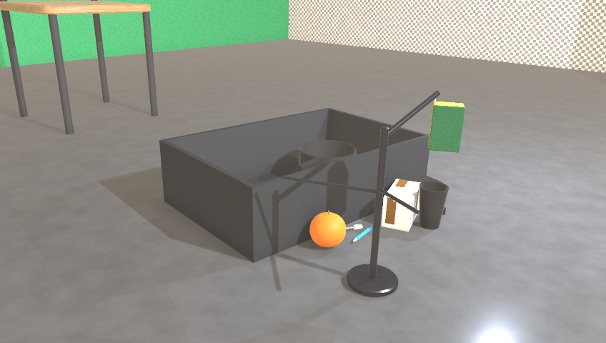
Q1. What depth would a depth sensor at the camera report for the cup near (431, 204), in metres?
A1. 1.161 meters

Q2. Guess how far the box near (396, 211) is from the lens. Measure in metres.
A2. 1.171 meters

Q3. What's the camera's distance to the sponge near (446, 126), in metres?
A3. 0.938 meters

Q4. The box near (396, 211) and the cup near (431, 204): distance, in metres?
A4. 0.083 meters

